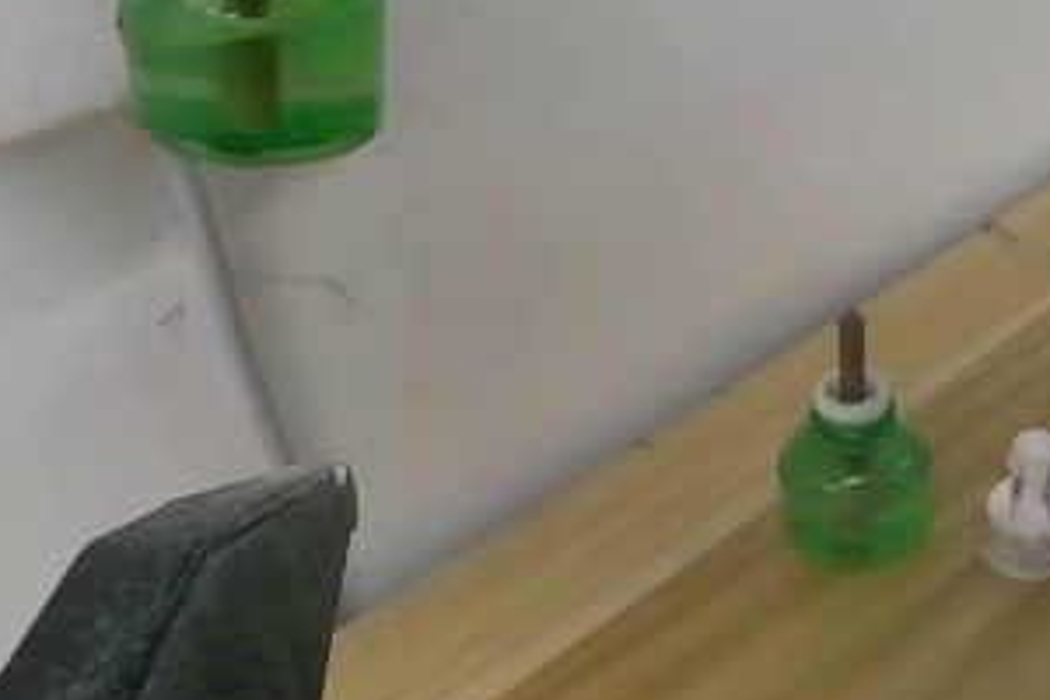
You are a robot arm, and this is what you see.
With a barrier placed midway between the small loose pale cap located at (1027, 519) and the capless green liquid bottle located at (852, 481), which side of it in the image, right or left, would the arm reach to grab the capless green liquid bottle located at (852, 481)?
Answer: left
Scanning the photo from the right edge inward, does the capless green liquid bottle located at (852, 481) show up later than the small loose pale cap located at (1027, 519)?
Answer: yes
